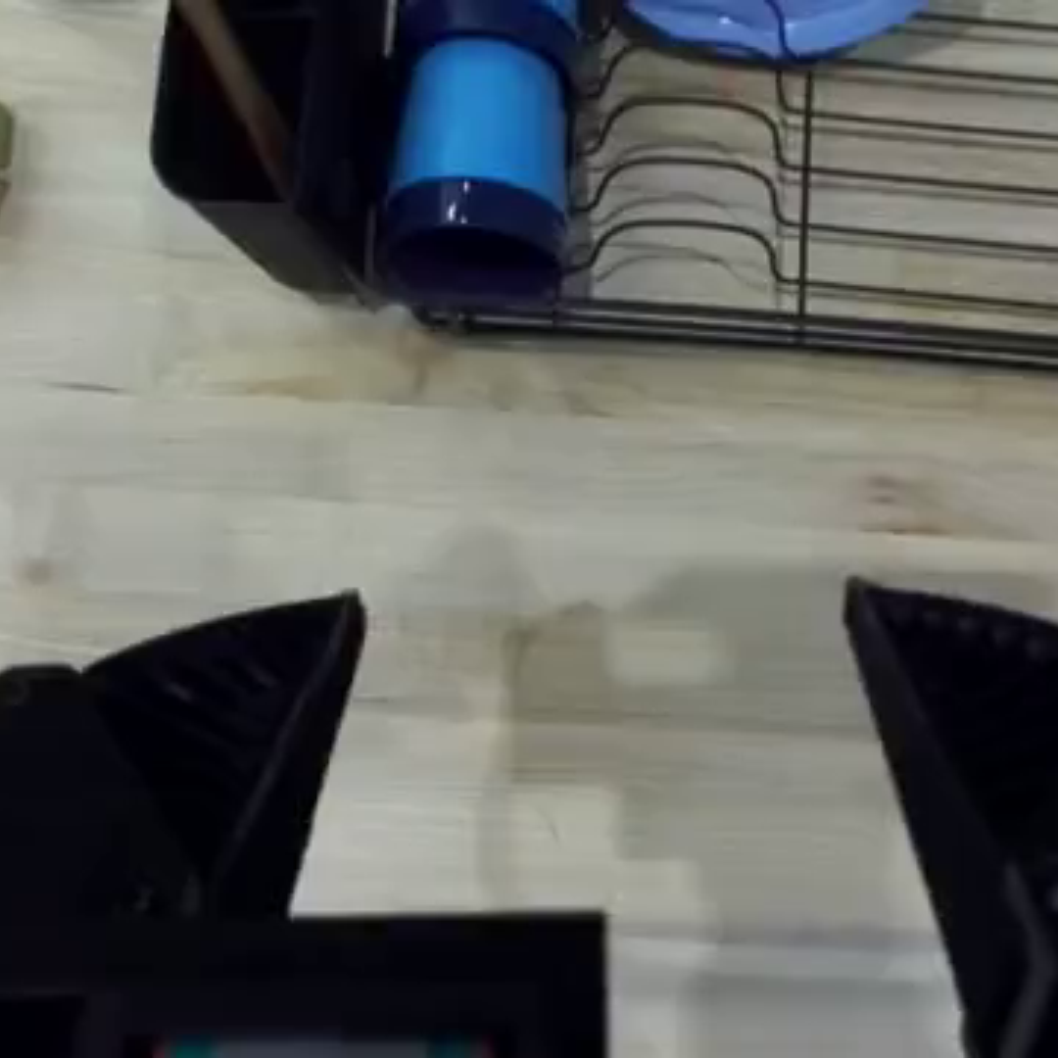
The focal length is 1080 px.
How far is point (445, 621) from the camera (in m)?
0.472
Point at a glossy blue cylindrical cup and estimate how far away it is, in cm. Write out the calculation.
Pixel: (474, 210)
Opposite edges: (399, 146), (566, 154)
Size in pixels = √((566 − 399)² + (154 − 146)²) = 167 px
True size ≈ 6.5 cm
Depth = focal length × true size / size in pixels = 1080 × 6.5 / 167 = 42.0 cm
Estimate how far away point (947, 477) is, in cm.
48.4
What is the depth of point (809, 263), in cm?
49.8
